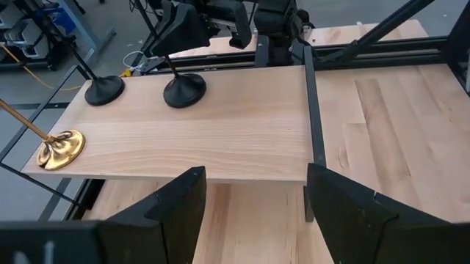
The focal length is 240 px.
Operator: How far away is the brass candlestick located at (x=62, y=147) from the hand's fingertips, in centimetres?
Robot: Around 33.8 cm, I'd say.
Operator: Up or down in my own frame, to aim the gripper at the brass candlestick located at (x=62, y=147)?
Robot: For pointing at the brass candlestick located at (x=62, y=147), the required vertical shift in gripper coordinates is down.
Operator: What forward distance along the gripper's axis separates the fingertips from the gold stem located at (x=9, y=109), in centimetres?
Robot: The gold stem located at (x=9, y=109): 18.3 cm.
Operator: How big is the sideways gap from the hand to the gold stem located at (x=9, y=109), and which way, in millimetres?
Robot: 289 mm to the left to line up with the gold stem located at (x=9, y=109).
